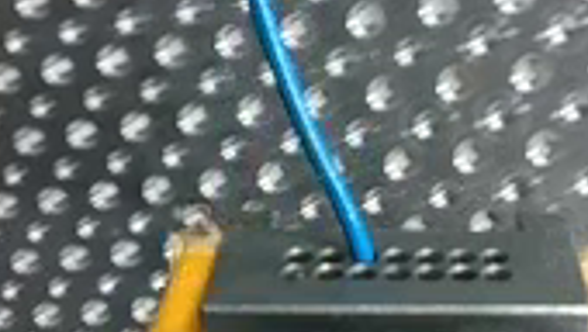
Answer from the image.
The surface at (409, 243) is at a depth of thirteen centimetres.
The real-world distance between the surface at (544, 195) and the surface at (368, 1) is approximately seven centimetres.
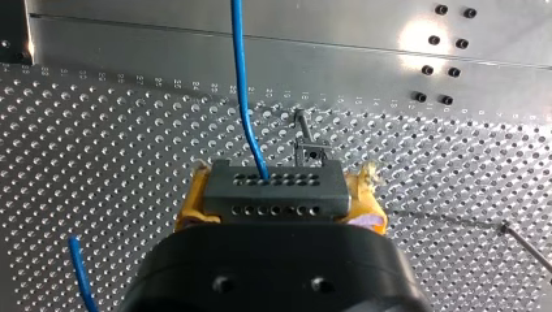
The surface at (87, 199) is at a depth of forty-seven centimetres.
The real-world distance between the surface at (87, 199) and the surface at (70, 18) is approximately twenty centimetres.
